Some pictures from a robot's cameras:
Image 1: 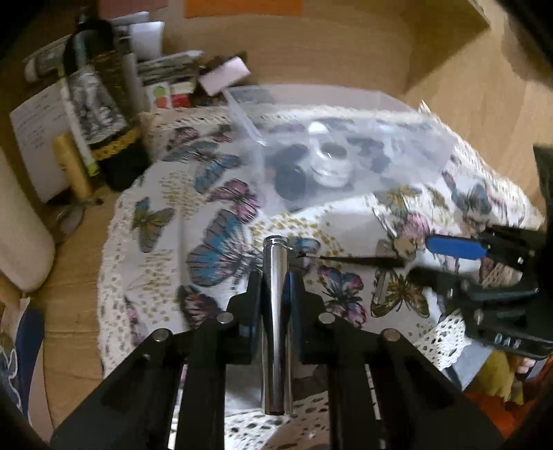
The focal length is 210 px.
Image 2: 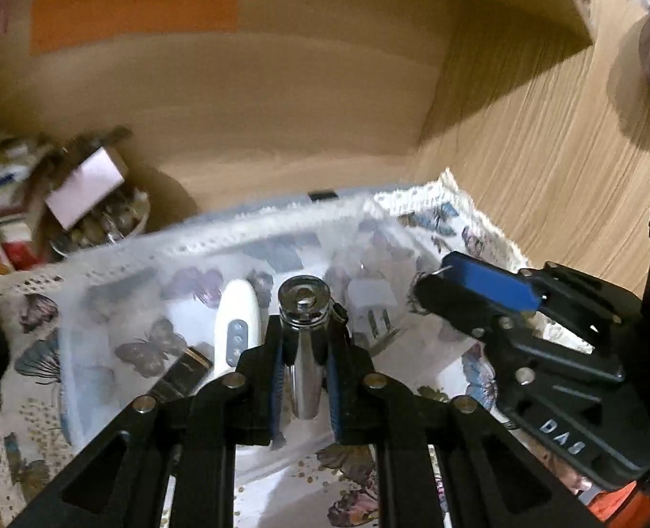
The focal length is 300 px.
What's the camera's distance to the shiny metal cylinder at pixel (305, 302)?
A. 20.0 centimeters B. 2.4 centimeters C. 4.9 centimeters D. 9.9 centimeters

D

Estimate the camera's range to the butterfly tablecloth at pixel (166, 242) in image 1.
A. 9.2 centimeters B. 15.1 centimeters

B

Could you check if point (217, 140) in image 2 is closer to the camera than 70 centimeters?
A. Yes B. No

A

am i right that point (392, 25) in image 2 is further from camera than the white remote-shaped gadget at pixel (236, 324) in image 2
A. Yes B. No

A

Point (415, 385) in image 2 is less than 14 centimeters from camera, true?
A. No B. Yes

A

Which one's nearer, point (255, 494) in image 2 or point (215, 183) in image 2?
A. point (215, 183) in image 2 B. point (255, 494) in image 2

B

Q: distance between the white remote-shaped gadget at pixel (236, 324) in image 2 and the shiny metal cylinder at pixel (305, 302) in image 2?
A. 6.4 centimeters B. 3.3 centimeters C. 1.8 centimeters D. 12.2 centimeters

D

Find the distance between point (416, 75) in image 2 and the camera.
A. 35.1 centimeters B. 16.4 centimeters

A

